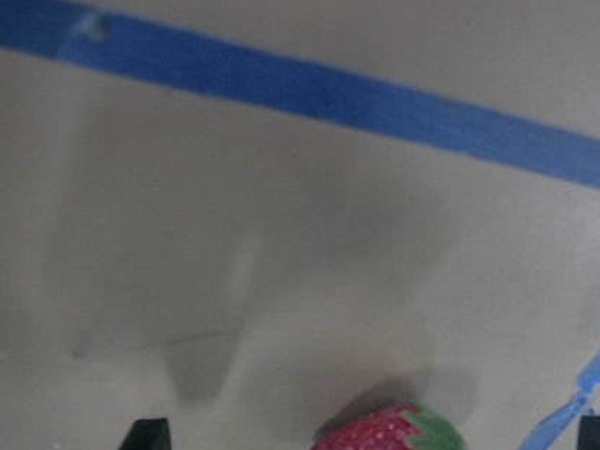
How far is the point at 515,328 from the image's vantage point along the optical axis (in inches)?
6.35

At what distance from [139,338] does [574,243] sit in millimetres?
97

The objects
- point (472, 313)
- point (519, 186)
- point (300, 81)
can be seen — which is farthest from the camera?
point (472, 313)

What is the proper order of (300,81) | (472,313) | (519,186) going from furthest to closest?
(472,313)
(519,186)
(300,81)

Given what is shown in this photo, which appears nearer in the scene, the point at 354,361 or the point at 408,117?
the point at 408,117

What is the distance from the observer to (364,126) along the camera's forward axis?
0.400 ft

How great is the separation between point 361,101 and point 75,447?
4.28 inches

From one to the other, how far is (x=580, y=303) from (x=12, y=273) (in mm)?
126

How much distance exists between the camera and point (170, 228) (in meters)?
0.13

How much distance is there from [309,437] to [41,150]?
10.1 centimetres

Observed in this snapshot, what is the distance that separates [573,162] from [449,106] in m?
0.03

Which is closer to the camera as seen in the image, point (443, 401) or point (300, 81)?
point (300, 81)

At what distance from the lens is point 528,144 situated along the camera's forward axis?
0.425 feet

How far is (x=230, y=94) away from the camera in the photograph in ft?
0.38

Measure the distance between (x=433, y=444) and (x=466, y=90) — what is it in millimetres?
83

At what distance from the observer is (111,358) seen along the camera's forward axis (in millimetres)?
146

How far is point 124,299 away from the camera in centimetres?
13.7

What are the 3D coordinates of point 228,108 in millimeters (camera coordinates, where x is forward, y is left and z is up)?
(116, 12, 20)

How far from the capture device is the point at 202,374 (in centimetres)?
15.4

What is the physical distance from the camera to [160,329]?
0.470 ft

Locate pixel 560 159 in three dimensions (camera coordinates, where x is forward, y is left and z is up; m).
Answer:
(0.133, -0.051, 0.013)

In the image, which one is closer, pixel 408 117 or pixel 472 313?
pixel 408 117

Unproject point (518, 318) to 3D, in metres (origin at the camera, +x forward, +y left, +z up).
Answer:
(0.159, -0.052, -0.022)
